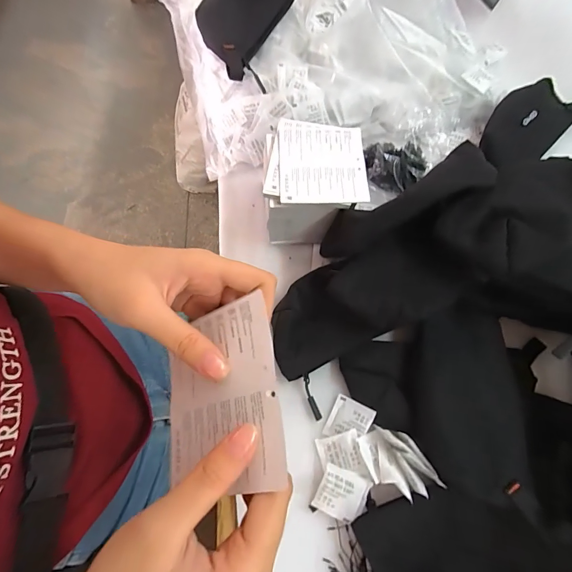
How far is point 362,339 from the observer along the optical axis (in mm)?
358

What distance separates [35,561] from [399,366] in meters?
0.338

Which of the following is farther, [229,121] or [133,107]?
[133,107]

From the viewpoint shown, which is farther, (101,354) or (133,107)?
(133,107)

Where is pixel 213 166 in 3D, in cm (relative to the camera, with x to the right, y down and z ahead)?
(-9.6, -15.9, 46.9)

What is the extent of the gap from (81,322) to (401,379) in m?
0.314

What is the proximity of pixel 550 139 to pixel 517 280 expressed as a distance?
0.303 meters

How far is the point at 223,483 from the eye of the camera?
0.537 feet

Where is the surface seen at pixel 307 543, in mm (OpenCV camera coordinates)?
(20, 235, 323)

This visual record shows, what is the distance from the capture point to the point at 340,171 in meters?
0.370

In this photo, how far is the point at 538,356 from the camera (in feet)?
1.276

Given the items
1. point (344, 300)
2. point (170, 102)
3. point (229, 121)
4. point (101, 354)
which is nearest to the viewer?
point (101, 354)

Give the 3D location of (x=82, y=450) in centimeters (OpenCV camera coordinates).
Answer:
(-16.3, 13.2, 28.3)

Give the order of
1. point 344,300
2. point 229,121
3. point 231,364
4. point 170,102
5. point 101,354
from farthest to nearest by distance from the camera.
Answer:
point 170,102 → point 229,121 → point 344,300 → point 101,354 → point 231,364

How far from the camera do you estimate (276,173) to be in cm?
37.1

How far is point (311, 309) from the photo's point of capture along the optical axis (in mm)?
366

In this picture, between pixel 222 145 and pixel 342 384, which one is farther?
pixel 222 145

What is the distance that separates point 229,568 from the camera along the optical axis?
14.9cm

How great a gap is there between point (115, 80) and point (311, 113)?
147.8 centimetres

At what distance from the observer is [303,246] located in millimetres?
436

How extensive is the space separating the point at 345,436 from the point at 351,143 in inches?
12.20

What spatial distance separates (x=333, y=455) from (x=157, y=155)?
1.383m

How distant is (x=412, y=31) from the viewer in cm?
49.3
